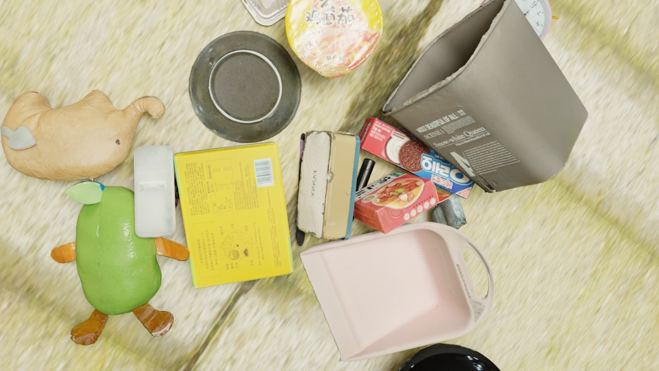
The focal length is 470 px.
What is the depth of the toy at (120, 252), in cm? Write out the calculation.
Edges: (92, 181), (92, 343)
Real size ≈ 24.6 cm
Apparent size = 343 − 181 = 162 px
Depth = focal length × real size ÷ apparent size = 470 × 24.6 ÷ 162 = 71.4 cm
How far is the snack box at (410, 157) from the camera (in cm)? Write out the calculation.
Edges: (362, 130), (474, 184)
Real size ≈ 20.8 cm
Apparent size = √((474 − 362)² + (184 − 130)²) = 124 px
Depth = focal length × real size ÷ apparent size = 470 × 20.8 ÷ 124 = 78.8 cm
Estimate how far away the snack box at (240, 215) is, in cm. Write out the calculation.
Edges: (224, 147), (244, 280)
Real size ≈ 21.3 cm
Apparent size = √((244 − 224)² + (280 − 147)²) = 134 px
Depth = focal length × real size ÷ apparent size = 470 × 21.3 ÷ 134 = 74.7 cm
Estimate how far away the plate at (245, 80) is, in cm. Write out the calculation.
Edges: (188, 86), (301, 86)
Real size ≈ 17.9 cm
Apparent size = 301 − 188 = 113 px
Depth = focal length × real size ÷ apparent size = 470 × 17.9 ÷ 113 = 74.5 cm
